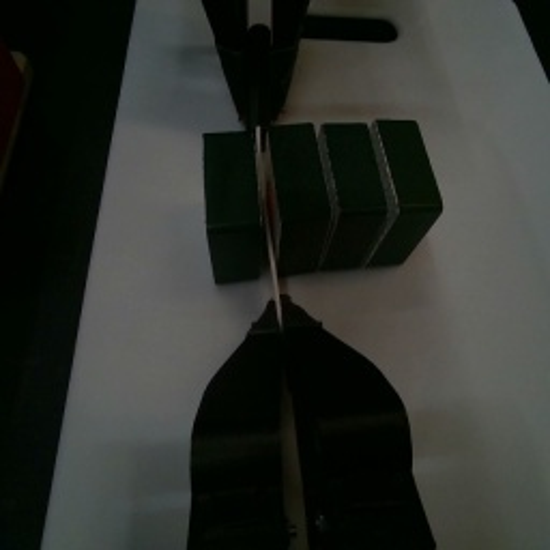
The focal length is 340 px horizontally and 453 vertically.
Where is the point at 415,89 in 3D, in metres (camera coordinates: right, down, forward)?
(0.093, -0.094, 0.222)

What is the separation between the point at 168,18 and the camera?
22.3 centimetres

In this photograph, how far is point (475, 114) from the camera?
0.719 ft

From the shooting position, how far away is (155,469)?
0.14 m

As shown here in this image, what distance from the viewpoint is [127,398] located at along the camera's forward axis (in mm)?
145

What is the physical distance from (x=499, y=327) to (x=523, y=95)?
137mm

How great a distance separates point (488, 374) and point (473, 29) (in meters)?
0.20

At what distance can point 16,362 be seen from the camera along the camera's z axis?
148mm

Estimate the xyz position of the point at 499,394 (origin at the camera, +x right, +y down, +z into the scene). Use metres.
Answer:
(0.107, 0.042, 0.160)

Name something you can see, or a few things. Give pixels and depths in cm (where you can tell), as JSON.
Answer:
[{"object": "thin blade", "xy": [276, 280]}, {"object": "dark sushi roll", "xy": [344, 198]}, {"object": "white board", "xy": [129, 323], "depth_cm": 15.5}]

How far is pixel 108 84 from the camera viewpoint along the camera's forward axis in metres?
0.20

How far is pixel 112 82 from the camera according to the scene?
20.1 centimetres

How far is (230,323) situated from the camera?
15.7cm

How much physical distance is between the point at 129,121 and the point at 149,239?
61mm

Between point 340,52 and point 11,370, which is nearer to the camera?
point 11,370

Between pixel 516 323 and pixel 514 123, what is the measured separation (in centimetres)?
10.9
